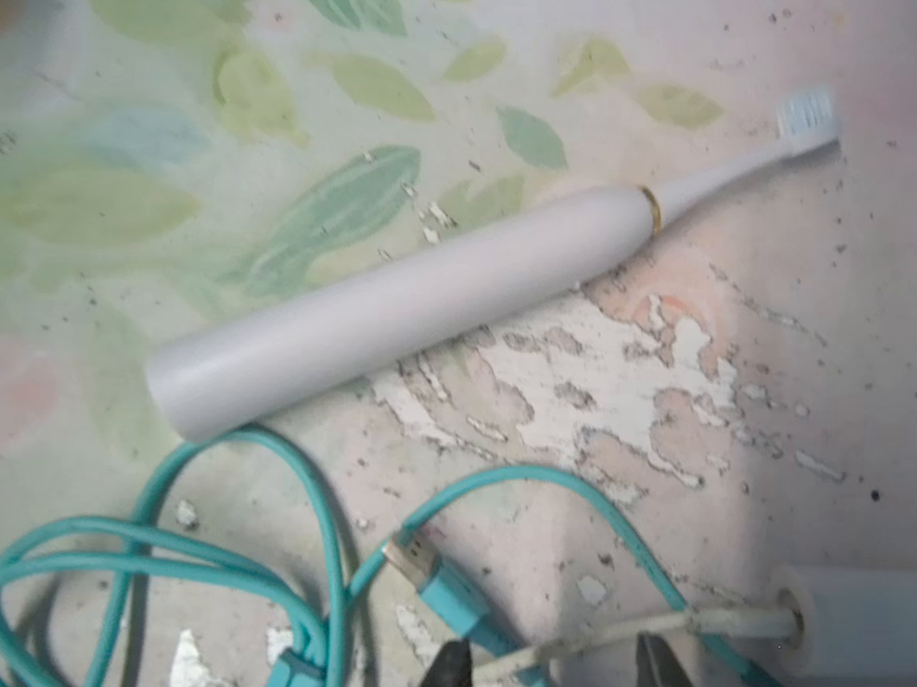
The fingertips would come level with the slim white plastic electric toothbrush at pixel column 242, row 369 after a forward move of 5.6 cm.
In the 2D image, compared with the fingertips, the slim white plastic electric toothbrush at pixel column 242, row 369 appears higher.
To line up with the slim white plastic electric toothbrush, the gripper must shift left.
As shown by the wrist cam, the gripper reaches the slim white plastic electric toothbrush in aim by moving up.
